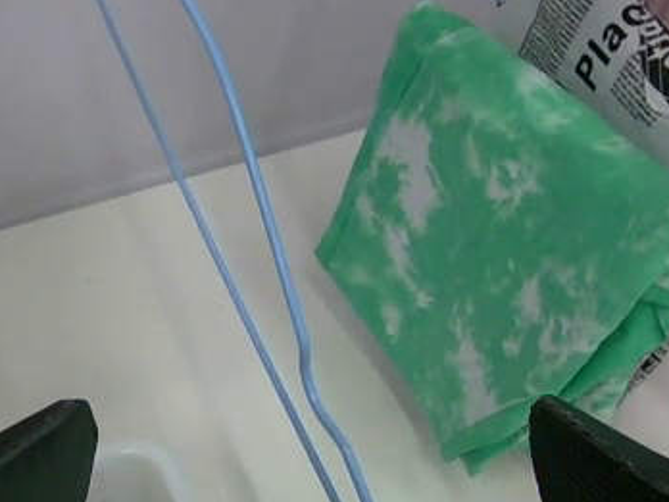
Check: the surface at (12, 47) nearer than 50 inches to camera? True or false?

true

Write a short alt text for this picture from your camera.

A green and white patterned cloth beside two blue lines, seen between dark gripper fingers.

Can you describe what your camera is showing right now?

Two dark gripper fingers reach over a pale surface with two thin blue lines running across it, a green and white mottled cloth on the right, and something printed like newspaper behind the cloth.

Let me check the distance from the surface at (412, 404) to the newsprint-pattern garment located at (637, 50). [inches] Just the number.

12.4

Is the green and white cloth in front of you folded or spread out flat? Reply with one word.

Folded

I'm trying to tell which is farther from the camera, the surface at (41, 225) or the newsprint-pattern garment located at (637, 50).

surface at (41, 225)

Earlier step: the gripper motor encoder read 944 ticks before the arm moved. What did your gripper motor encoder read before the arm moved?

944 ticks

